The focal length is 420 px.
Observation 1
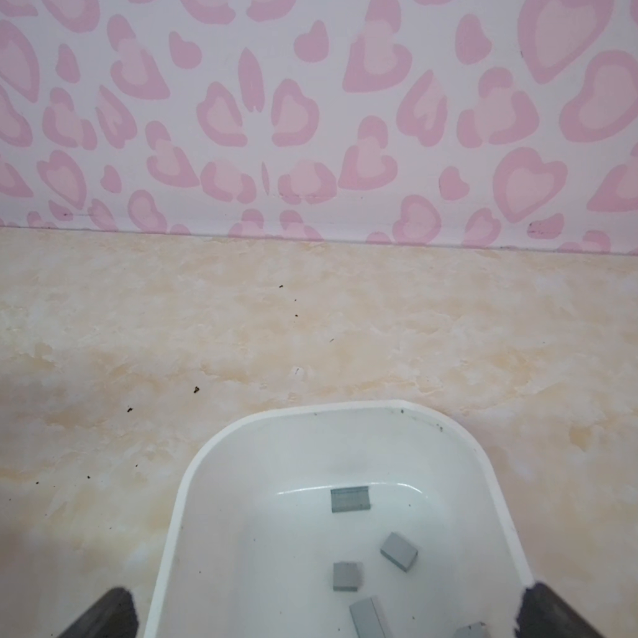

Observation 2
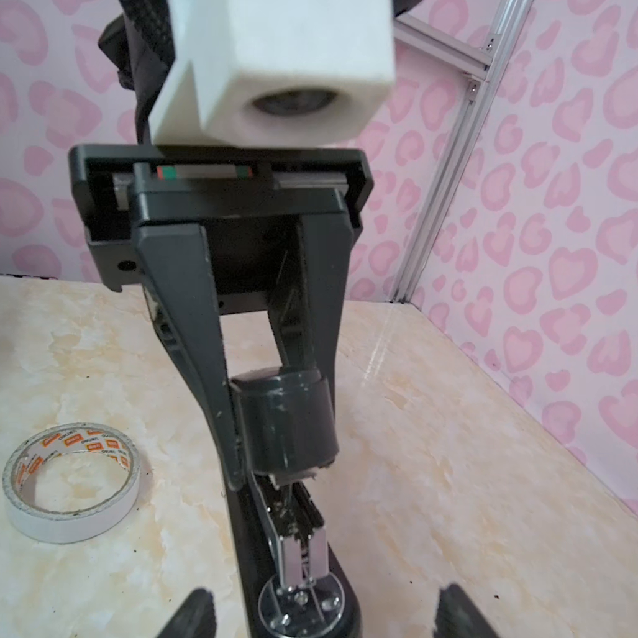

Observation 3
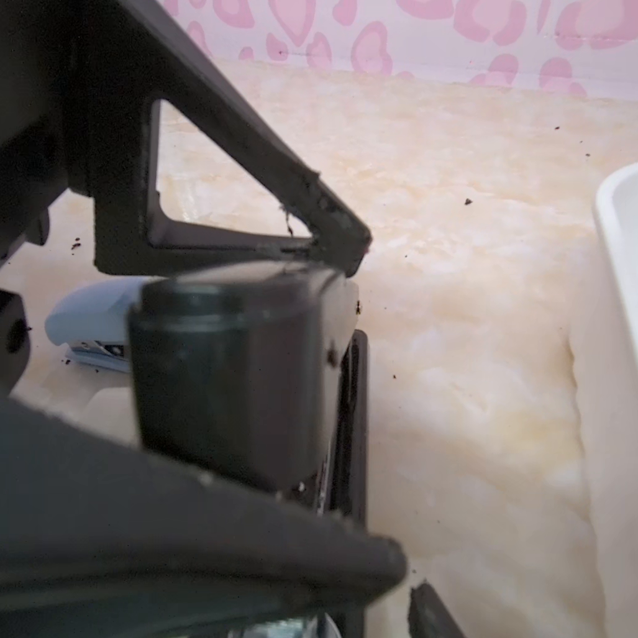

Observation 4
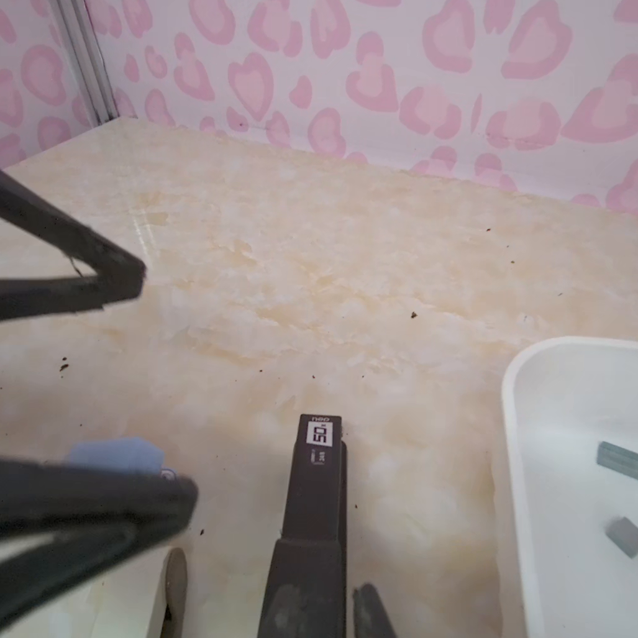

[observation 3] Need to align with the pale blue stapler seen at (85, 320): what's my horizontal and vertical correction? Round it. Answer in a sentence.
Shift it 10 centimetres to the left and 2 centimetres up.

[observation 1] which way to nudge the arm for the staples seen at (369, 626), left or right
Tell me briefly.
Right!

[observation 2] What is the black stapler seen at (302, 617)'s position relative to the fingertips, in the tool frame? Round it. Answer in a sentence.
The move is 1 centimetre to the left, 3 centimetres down and 2 centimetres forward.

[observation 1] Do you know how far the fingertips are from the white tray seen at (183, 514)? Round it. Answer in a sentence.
It measures 13 centimetres.

